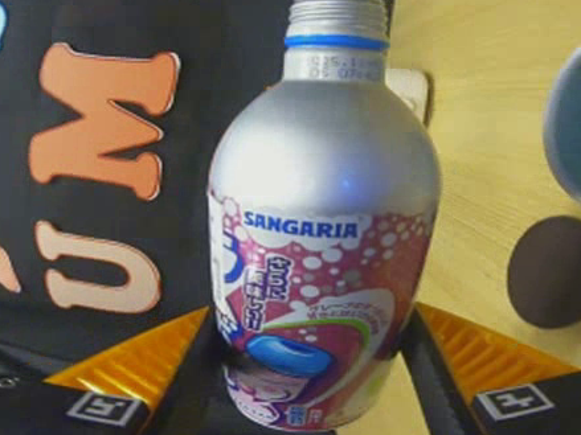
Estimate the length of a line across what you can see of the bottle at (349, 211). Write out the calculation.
Real size ≈ 5.8 cm
Endpoints: (209, 211), (436, 211)
Size in the image = 436 - 209 = 227 px
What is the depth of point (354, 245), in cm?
9.7
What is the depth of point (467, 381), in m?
0.086
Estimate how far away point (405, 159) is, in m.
0.100
